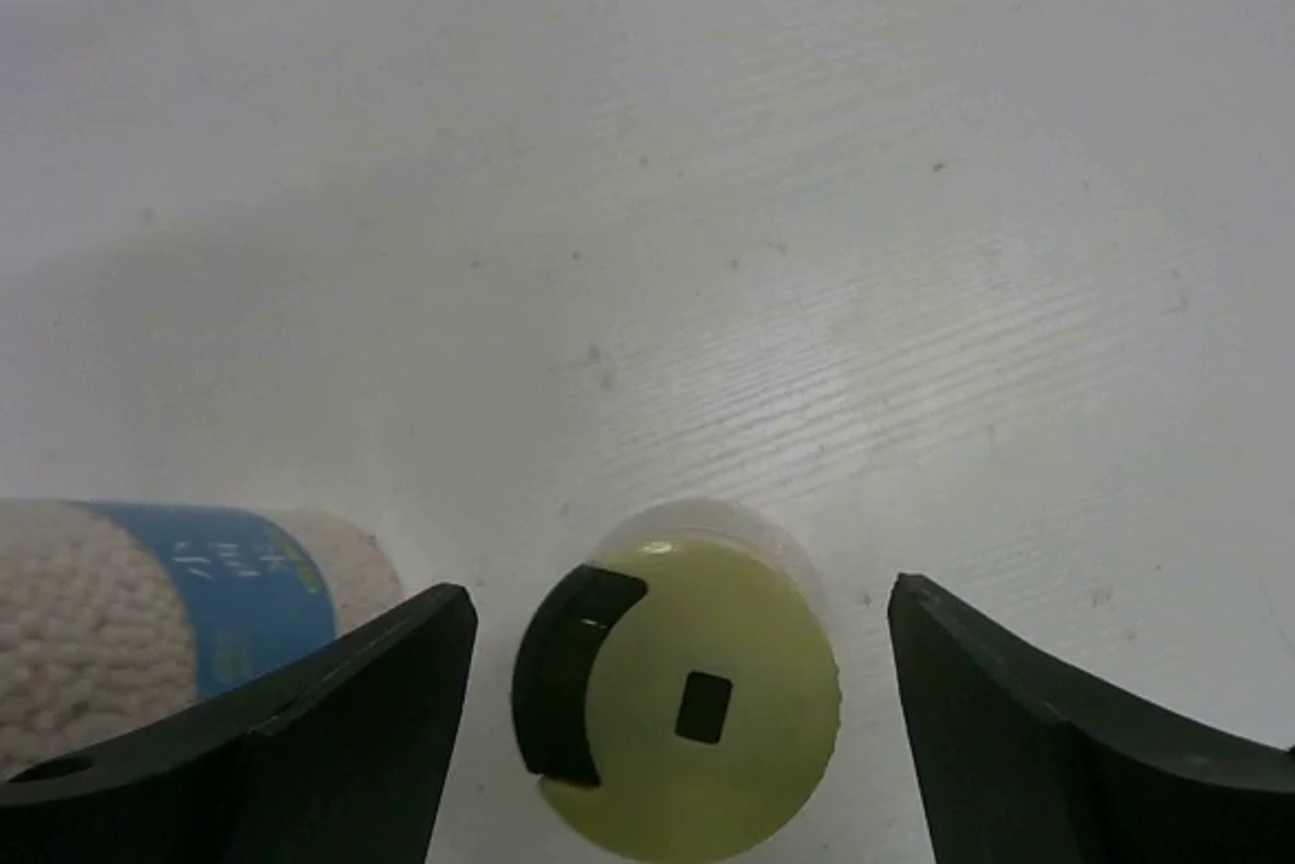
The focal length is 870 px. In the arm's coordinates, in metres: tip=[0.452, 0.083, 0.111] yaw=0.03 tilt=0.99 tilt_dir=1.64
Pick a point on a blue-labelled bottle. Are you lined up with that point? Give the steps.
Blue-labelled bottle: pixel (157, 605)
Going straight down, the gripper lands at: (679, 600)
Error right in the picture ~ -0.080 m
Error up in the picture ~ -0.001 m
Picture right, in the arm's axes = (cos(yaw), sin(yaw)) = (cos(0.03), sin(0.03)) = (1.000, 0.030)
Picture up, in the arm's axes = (-sin(yaw), cos(yaw)) = (-0.030, 1.000)
Move = error right * picture right + error up * picture up = -0.080 * (1.000, 0.030) + (-0.001) * (-0.030, 1.000) = (-0.080, -0.003) m
Target = tip + move = (0.452, 0.083) + (-0.080, -0.003) = (0.372, 0.080) m
Distance to move = sqrt((-0.080)**2 + (-0.003)**2) = 0.080 m
Lined up (within 0.02 m)? 0.080 >= 0.02, so no
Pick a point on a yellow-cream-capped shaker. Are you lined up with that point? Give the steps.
Yellow-cream-capped shaker: pixel (683, 704)
Going straight down, the gripper lands at: (679, 600)
Error right in the picture ~ 0.004 m
Error up in the picture ~ -0.014 m
Picture right, in the arm's axes = (cos(yaw), sin(yaw)) = (cos(0.03), sin(0.03)) = (1.000, 0.030)
Picture up, in the arm's axes = (-sin(yaw), cos(yaw)) = (-0.030, 1.000)
Move = error right * picture right + error up * picture up = 0.004 * (1.000, 0.030) + (-0.014) * (-0.030, 1.000) = (0.004, -0.014) m
Target = tip + move = (0.452, 0.083) + (0.004, -0.014) = (0.456, 0.069) m
Distance to move = sqrt(0.004**2 + (-0.014)**2) = 0.015 m
Lined up (within 0.02 m)? 0.015 < 0.02, so yes
